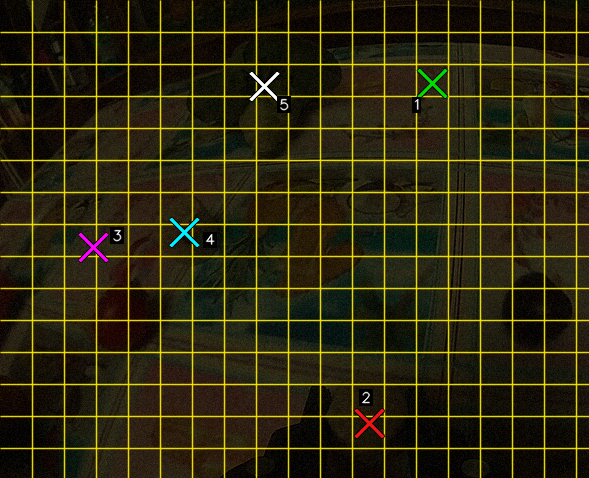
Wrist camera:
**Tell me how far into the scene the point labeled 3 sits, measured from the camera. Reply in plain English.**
Estimated at 25.8 cm.

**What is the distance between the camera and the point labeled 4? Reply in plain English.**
19.2 cm or so.

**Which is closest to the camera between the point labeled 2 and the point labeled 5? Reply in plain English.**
the point labeled 2

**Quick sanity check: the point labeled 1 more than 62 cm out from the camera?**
no

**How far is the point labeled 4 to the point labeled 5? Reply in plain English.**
Somewhere around 13.8 cm.

